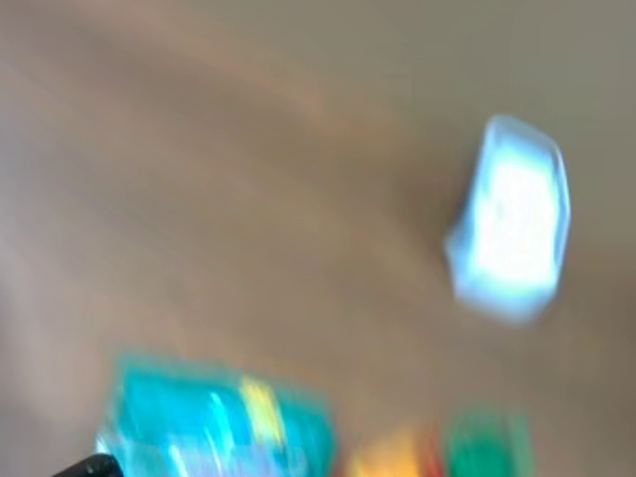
viewer distance to the spot at 60,303 ... 43.6 cm
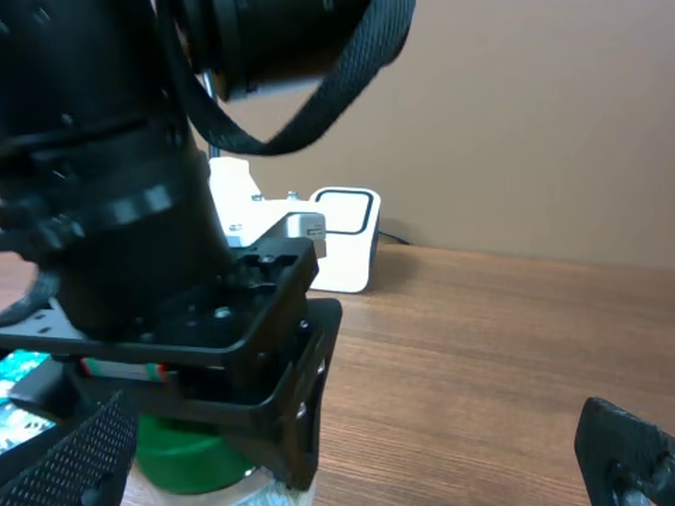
viewer distance to the spot at 38,377 ... 17.1 cm
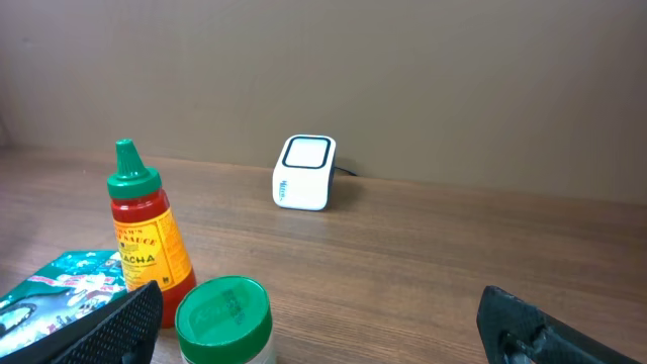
viewer distance to the spot at 426,104 ... 55.9 cm
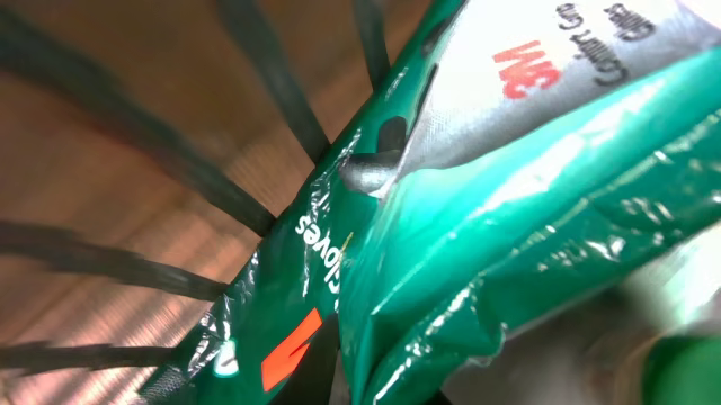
viewer distance to the spot at 406,357 ... 6.9 cm
